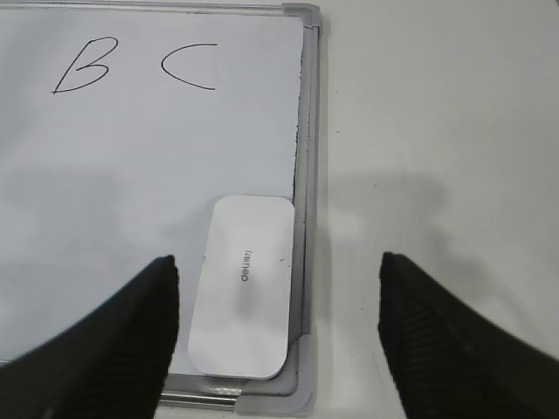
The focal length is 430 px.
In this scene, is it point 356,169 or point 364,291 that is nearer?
point 364,291

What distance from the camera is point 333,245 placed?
0.350 meters

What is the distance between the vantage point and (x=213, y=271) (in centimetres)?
29.5

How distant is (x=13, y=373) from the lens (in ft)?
0.222

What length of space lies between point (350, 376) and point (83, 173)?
0.281m

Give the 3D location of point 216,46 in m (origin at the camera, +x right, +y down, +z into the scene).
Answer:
(-0.074, -0.166, 0.485)

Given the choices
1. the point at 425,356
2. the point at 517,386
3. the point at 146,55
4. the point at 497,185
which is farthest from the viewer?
the point at 146,55

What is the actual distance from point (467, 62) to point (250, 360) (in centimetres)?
39.5

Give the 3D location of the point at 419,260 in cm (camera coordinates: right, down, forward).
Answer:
(11.0, 5.3, 34.1)

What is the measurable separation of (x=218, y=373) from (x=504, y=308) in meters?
0.213

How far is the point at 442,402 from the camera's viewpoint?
83 mm

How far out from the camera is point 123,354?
81mm

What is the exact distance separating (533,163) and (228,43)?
0.337 metres

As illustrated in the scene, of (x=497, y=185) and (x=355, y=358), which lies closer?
(x=355, y=358)

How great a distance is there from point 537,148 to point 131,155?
1.245 feet

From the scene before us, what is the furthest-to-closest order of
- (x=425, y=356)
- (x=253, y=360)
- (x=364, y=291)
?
1. (x=364, y=291)
2. (x=253, y=360)
3. (x=425, y=356)

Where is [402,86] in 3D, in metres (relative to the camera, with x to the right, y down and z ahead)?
(0.127, -0.112, 0.453)

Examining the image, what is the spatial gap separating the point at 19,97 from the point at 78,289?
0.766ft

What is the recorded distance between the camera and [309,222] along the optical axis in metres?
0.359

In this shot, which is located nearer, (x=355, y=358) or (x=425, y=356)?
(x=425, y=356)

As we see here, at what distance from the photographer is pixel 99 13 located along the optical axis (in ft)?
1.711

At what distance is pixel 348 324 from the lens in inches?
12.39

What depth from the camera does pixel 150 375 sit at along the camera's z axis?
9.4cm
